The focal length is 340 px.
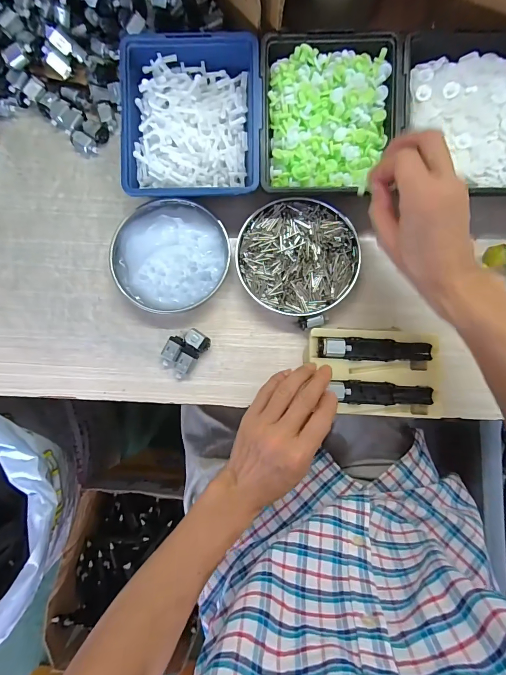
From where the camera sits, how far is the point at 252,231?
15.16 inches

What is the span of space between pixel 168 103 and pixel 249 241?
0.169 metres

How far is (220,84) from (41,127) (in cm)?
23.7

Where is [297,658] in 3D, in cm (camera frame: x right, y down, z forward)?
(3.3, 24.0, 25.5)

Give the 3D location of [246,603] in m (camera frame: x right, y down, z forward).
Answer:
(-0.005, 0.223, 0.286)

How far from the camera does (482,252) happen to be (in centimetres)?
39.7

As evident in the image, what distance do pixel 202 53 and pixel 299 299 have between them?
28.8 cm

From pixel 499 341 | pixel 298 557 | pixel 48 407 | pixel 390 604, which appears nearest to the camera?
pixel 499 341

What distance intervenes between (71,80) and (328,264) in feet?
1.261

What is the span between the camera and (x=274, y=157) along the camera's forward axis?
36.5 centimetres

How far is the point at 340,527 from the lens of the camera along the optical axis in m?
0.366

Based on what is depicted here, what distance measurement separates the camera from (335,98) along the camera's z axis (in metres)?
0.359

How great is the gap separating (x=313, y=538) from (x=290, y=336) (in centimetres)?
21.3

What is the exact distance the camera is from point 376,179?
0.306m

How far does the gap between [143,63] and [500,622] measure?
0.588 m

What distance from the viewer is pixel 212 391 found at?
38.7cm

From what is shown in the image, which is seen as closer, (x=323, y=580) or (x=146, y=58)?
(x=323, y=580)

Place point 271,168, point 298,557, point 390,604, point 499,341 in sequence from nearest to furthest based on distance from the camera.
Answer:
1. point 499,341
2. point 390,604
3. point 298,557
4. point 271,168

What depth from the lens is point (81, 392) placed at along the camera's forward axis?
0.388m

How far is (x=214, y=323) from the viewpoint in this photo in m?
0.396

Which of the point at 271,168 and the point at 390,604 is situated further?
the point at 271,168

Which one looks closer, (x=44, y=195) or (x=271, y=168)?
(x=271, y=168)

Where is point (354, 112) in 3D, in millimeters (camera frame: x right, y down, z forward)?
(108, -240, 364)
